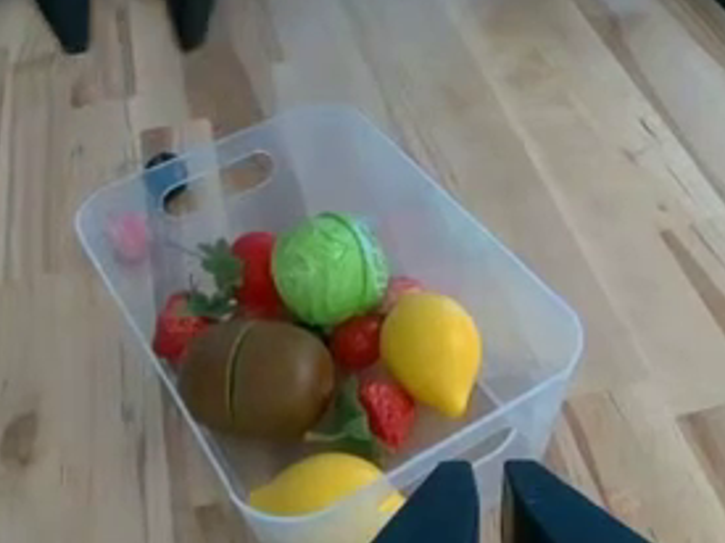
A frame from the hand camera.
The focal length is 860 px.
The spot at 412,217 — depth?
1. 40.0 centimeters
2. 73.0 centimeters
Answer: 1
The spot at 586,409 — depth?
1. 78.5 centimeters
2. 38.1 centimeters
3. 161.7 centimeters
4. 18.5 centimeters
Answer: 2
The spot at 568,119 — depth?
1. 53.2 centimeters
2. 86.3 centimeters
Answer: 1
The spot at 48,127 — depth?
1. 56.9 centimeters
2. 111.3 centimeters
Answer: 1
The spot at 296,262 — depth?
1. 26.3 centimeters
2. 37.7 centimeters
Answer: 2
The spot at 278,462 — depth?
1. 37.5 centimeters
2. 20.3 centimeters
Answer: 1
